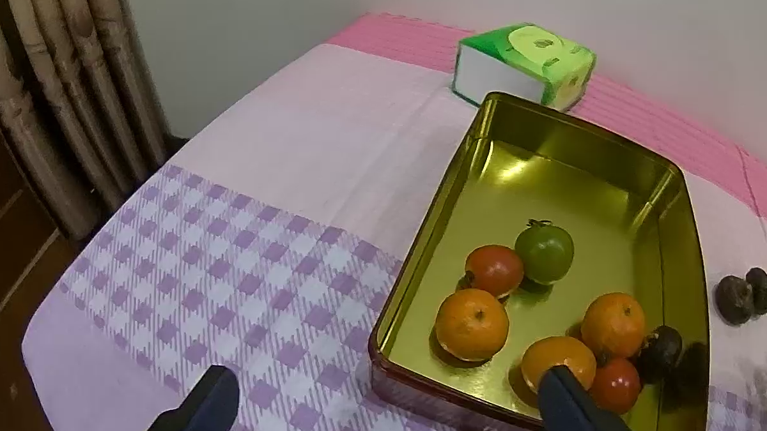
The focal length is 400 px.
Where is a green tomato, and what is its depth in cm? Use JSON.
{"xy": [545, 248], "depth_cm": 21.8}
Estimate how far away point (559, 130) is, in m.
0.284
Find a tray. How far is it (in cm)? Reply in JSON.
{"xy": [524, 161], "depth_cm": 30.6}
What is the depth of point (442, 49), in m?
0.428
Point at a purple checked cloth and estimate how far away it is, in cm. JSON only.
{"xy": [201, 273], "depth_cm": 23.2}
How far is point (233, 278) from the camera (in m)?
0.231
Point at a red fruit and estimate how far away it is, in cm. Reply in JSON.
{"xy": [492, 267], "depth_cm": 21.2}
